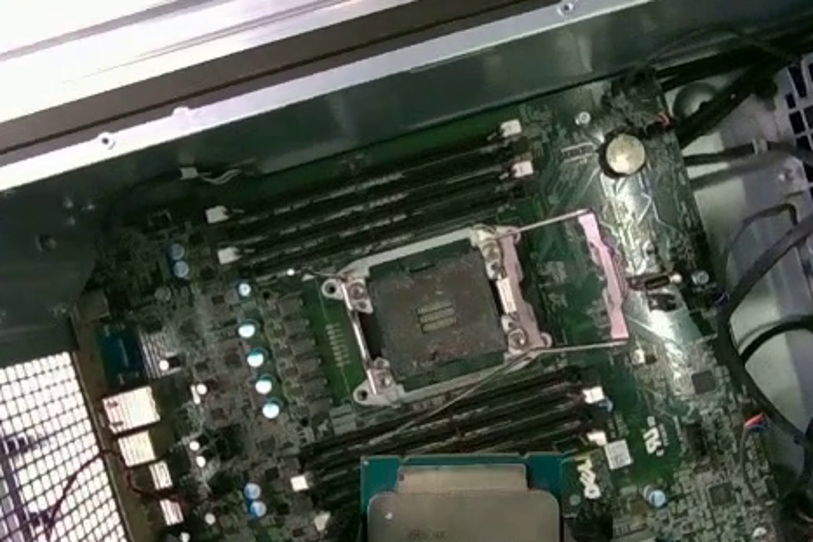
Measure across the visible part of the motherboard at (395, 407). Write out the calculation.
Real size ≈ 29.2 cm
Edges: (128, 464), (711, 341)
Size in the image = √((711 - 128)² + (464 - 341)²) = 596 px
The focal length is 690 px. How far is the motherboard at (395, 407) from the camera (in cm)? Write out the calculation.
Depth = focal length · real size / size in the image = 690 · 29.2 / 596 = 33.8 cm
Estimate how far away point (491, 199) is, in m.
0.348
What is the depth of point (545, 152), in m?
0.352
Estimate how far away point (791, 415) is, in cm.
36.9
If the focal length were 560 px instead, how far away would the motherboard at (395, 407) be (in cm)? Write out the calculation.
Depth = focal length · real size / size in the image = 560 · 29.2 / 596 = 27.4 cm
